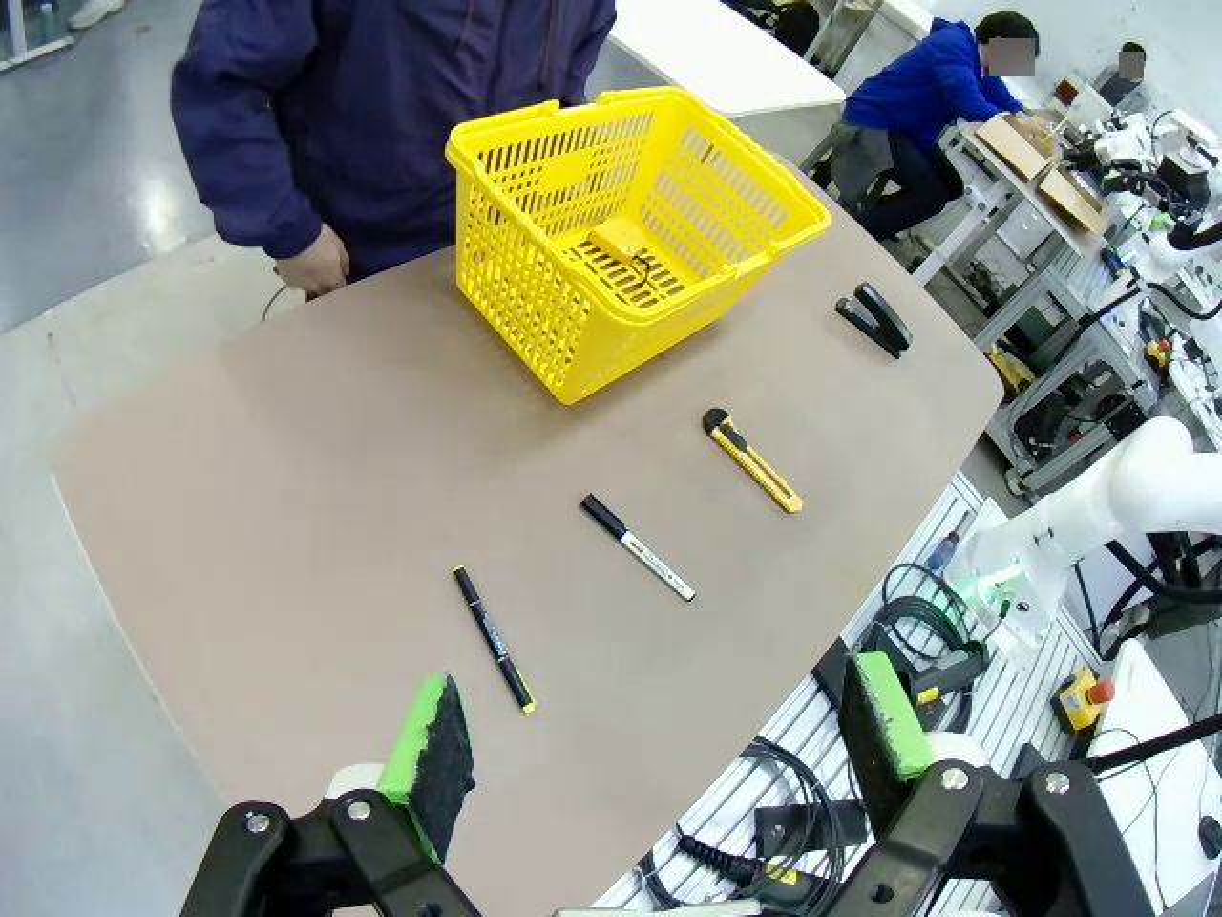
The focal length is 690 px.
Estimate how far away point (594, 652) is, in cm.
58.2
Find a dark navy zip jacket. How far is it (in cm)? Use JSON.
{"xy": [382, 96], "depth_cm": 61.5}
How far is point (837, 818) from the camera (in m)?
0.729
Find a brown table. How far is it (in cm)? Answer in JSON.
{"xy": [287, 516], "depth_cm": 53.1}
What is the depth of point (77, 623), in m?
1.101
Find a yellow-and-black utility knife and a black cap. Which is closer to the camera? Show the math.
Yellow-and-black utility knife: at (751, 459), depth ≈ 73.4 cm
Black cap: at (604, 514), depth ≈ 63.8 cm
Compare the depths: 63.8 < 73.4
Closer to the camera: black cap
